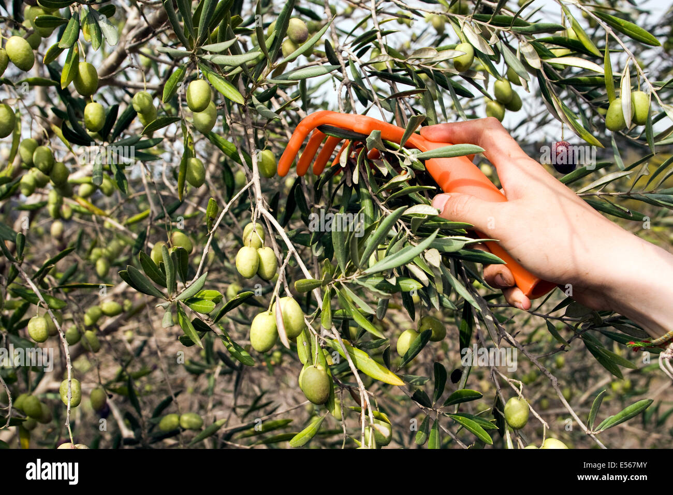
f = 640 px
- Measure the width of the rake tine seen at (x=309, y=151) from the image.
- approx. 0.3 in
